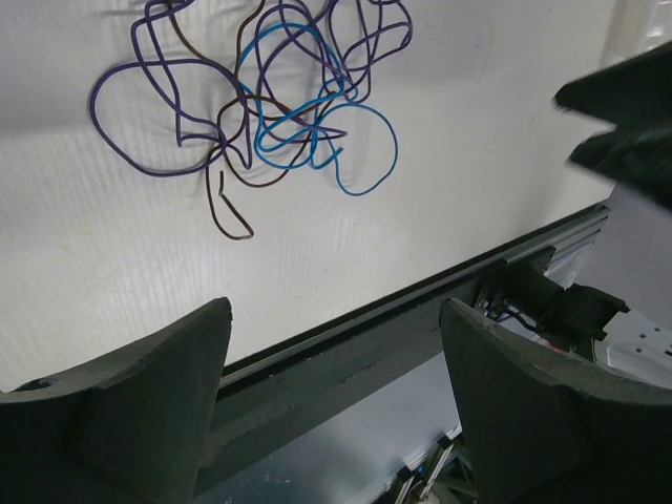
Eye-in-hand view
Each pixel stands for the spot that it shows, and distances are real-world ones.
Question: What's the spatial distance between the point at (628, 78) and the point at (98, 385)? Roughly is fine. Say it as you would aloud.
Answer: Ten inches

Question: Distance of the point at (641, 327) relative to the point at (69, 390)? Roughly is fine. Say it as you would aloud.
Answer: Twenty-three inches

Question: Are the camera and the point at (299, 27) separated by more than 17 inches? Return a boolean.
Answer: False

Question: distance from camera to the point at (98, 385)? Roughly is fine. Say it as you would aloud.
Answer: Three inches

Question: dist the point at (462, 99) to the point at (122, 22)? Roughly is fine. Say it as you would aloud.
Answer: Ten inches

